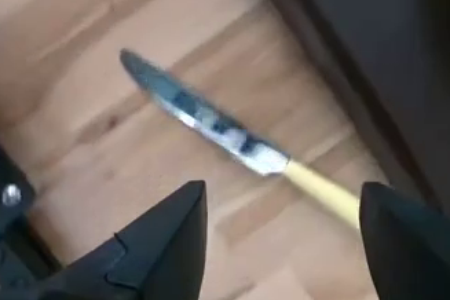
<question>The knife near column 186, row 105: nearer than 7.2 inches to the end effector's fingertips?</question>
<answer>Yes.</answer>
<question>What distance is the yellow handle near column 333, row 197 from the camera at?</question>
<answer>I'd say 9.8 inches.</answer>
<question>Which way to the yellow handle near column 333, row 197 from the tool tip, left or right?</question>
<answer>Should be right.</answer>
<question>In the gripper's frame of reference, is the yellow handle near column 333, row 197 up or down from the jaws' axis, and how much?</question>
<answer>Move 2.6 inches down.</answer>
